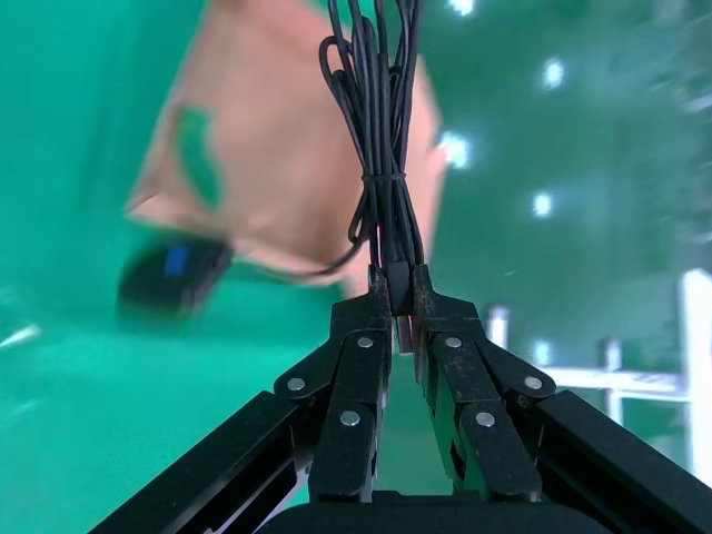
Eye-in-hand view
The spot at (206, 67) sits 16.4 inches from the camera.
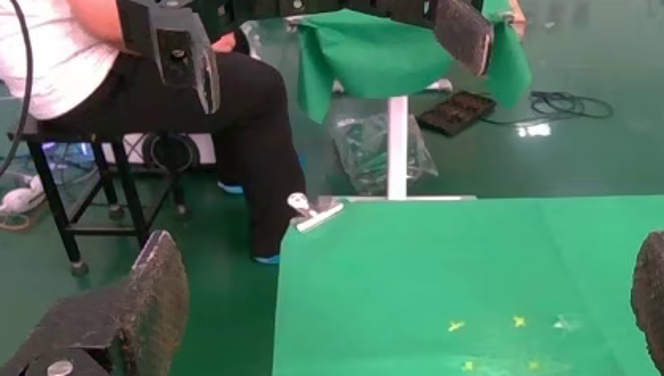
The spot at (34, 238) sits 68.0 inches from the camera.
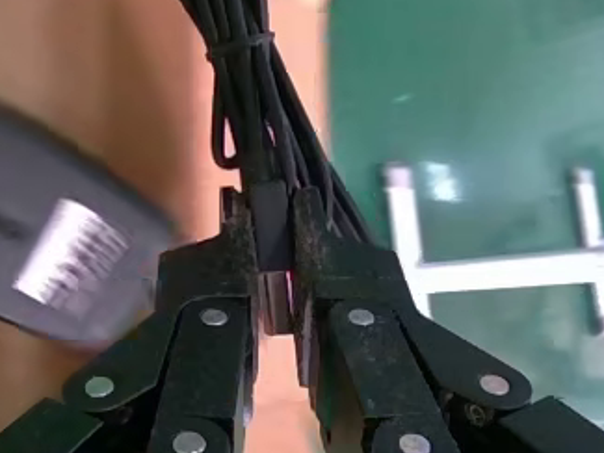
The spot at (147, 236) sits 10.8 inches from the camera.
